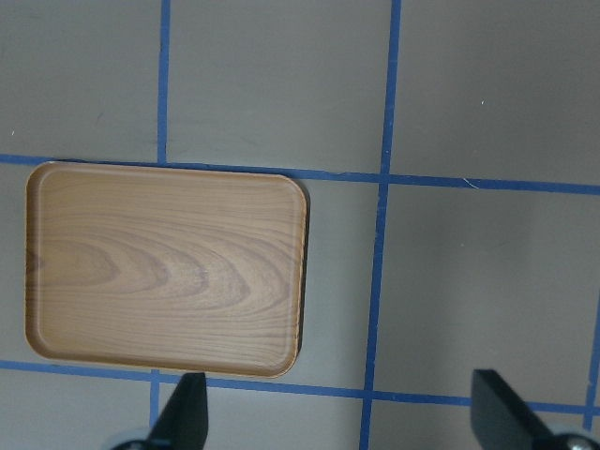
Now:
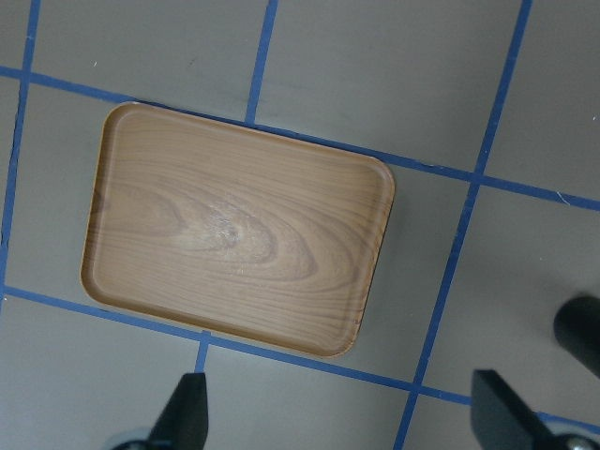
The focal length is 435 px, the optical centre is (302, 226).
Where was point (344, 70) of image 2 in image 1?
[240, 100]
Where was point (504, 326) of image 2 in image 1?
[442, 317]
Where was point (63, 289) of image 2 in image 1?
[12, 350]
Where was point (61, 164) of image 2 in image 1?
out of view
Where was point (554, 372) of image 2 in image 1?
[502, 355]
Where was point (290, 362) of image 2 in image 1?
[240, 388]
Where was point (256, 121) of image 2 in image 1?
[168, 160]
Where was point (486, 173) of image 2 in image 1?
[391, 172]
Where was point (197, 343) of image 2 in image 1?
[148, 383]
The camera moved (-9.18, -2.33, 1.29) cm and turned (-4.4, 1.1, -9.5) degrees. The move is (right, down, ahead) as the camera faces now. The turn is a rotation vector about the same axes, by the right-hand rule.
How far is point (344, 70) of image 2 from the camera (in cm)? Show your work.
Match in image 1: (240, 100)
Lens distortion: small
Corrected for the turn = (240, 100) rotated by (4.4, -1.1, 9.5) degrees = (255, 53)
Disparity in x = 255 - 344 = -89 px
Pixels from centre = 255 - 302 = -47 px
Depth = (focal length * move right - pixels from centre * move ahead) / disparity = (435 * (-9.18) - (-47) * 1.29) / (-89) = (-3993.3 - (-60.63)) / (-89) = -3932.67 / (-89) = 44.2 cm
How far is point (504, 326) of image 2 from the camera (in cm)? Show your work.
Match in image 1: (442, 317)
Lens distortion: small
Corrected for the turn = (442, 317) rotated by (4.4, -1.1, 9.5) degrees = (417, 303)
Disparity in x = 417 - 504 = -87 px
Pixels from centre = 417 - 302 = 115 px
Depth = (focal length * move right - pixels from centre * move ahead) / disparity = (435 * (-9.18) - 115 * 1.29) / (-87) = (-3993.3 - 148.35) / (-87) = -4141.65 / (-87) = 47.6 cm
